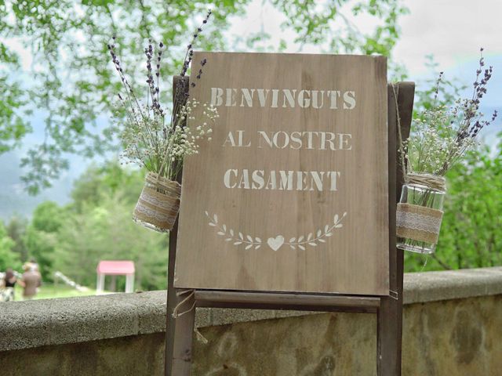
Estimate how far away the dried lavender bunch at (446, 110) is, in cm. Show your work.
Edge pixels: (492, 67), (407, 163)
Physical span ≈ 38.3 cm
Apparent span = √((492 - 407)² + (163 - 67)²) = 128 px
Focal length ≈ 600 px
Depth = focal length · physical span / apparent span = 600 · 38.3 / 128 = 179.5 cm
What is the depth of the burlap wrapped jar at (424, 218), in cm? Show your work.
Edge pixels: (427, 173), (411, 252)
Physical span ≈ 23.8 cm
Apparent span = √((427 - 411)² + (252 - 173)²) = 81 px
Depth = focal length · physical span / apparent span = 600 · 23.8 / 81 = 176.3 cm
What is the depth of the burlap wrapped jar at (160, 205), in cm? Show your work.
Edge pixels: (167, 178), (149, 228)
Physical span ≈ 15.5 cm
Apparent span = √((167 - 149)² + (228 - 178)²) = 53 px
Depth = focal length · physical span / apparent span = 600 · 15.5 / 53 = 175.5 cm
